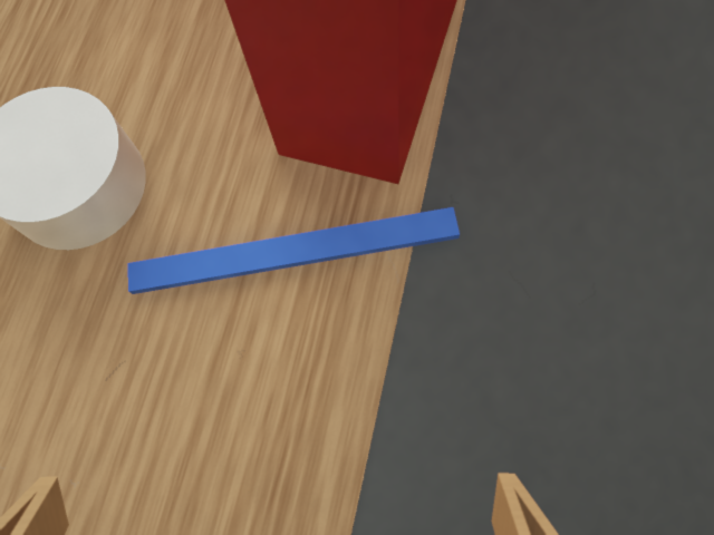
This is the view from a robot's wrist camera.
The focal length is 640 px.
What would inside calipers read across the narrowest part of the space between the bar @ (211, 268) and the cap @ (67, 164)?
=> roughly 0.015 meters
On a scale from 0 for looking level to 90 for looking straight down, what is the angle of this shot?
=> roughly 70 degrees
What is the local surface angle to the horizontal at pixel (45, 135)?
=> roughly 0 degrees
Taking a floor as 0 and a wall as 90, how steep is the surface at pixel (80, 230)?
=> roughly 90 degrees
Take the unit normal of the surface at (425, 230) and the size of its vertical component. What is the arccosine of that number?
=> roughly 0 degrees
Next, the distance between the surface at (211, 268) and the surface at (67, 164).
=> roughly 0.057 meters
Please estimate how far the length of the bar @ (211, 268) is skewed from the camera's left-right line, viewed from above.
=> roughly 9 degrees
